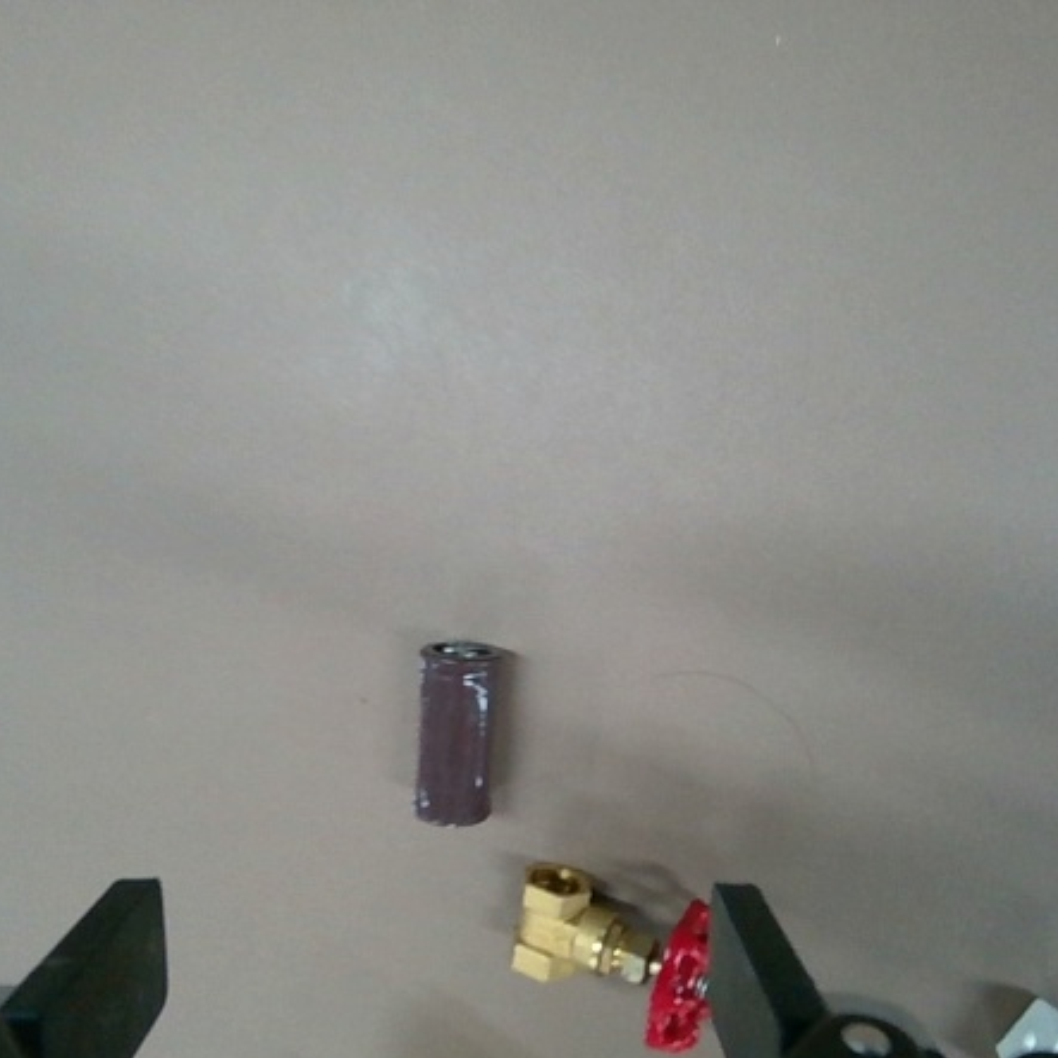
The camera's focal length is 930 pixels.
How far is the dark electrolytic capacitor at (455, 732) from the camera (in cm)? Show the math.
Real size ≈ 2.4 cm
Edges: (420, 731), (490, 734)
Apparent size = √((490 - 420)² + (734 - 731)²) = 70 px
Distance from the camera = focal length · real size / apparent size = 930 · 2.4 / 70 = 31.9 cm
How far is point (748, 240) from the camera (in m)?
0.303
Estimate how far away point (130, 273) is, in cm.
35.9
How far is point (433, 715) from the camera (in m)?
0.324
